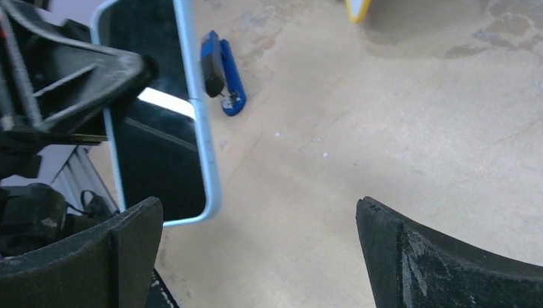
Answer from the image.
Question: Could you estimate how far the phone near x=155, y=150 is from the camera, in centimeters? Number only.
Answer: 19.6

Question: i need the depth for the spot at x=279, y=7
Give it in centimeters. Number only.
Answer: 48.0

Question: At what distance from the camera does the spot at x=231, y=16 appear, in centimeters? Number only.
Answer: 54.4

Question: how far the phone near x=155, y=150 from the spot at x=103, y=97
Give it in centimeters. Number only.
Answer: 4.7

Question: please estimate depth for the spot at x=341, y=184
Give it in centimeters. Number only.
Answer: 31.0

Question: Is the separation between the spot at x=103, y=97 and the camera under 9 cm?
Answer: No

